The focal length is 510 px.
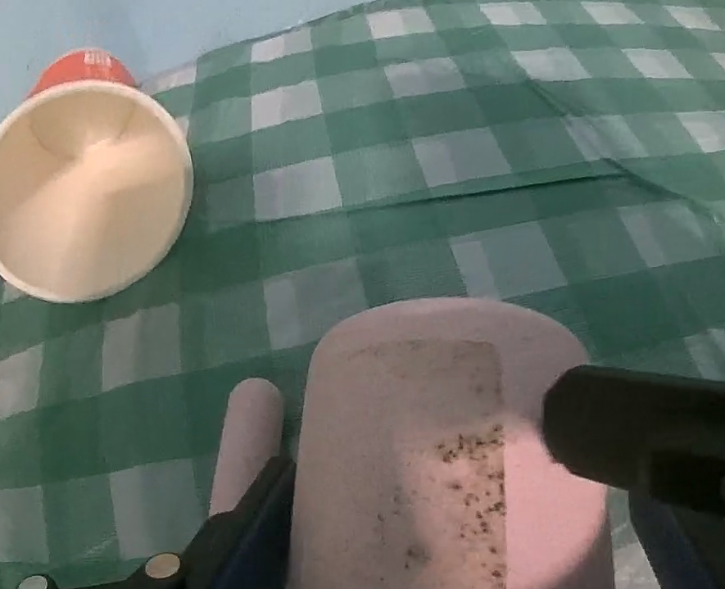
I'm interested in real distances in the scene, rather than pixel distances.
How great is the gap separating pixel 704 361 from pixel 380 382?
0.421 ft

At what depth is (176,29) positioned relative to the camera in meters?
0.252

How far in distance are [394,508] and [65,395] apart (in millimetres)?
156

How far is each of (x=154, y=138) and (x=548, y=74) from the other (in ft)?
0.620

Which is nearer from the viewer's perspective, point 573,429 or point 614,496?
point 573,429

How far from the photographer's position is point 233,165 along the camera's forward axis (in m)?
0.218

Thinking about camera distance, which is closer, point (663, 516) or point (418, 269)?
point (663, 516)

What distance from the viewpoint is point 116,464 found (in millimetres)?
156

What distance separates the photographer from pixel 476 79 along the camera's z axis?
0.230 m

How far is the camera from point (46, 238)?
17.9 centimetres

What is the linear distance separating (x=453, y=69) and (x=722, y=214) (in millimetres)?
148

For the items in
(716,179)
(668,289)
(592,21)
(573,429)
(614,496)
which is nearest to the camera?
(573,429)

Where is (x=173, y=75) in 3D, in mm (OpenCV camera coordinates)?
(-118, -130, 267)

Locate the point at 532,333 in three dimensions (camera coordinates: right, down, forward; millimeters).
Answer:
(32, 7, 90)

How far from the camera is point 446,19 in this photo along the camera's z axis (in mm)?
263

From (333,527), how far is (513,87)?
0.712 ft

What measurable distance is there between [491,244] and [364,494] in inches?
4.78

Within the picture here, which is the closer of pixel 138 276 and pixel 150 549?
pixel 150 549

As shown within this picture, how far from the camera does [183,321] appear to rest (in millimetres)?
181

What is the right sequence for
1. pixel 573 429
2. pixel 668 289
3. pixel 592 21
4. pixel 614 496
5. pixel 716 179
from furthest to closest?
1. pixel 592 21
2. pixel 716 179
3. pixel 668 289
4. pixel 614 496
5. pixel 573 429

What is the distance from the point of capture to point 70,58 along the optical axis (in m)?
0.186

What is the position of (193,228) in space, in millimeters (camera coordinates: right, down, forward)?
(-72, -28, 202)

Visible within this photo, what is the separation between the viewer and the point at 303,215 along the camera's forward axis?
19.8cm
